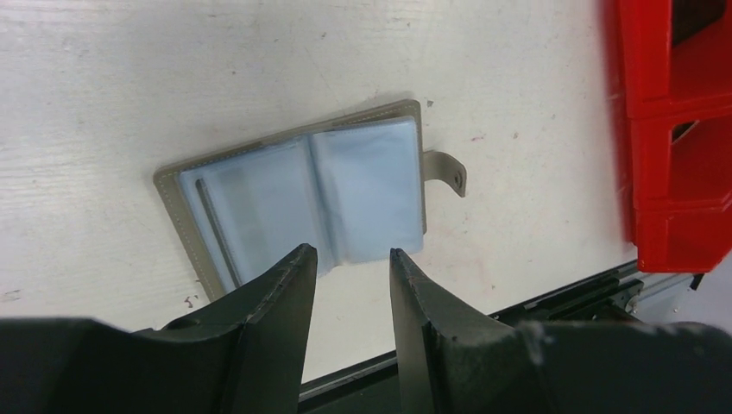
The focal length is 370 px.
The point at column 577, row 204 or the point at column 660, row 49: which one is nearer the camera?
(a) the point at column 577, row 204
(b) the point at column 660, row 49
(b) the point at column 660, row 49
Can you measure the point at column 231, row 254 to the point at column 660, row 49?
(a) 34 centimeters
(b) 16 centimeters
(a) 34 centimeters
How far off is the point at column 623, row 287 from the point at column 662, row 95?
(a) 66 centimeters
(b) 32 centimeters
(b) 32 centimeters
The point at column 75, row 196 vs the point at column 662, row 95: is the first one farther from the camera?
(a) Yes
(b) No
(b) No
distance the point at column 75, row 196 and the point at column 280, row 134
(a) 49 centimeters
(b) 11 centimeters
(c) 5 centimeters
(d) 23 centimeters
(b) 11 centimeters
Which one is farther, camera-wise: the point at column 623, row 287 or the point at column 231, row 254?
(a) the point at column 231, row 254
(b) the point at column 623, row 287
(b) the point at column 623, row 287
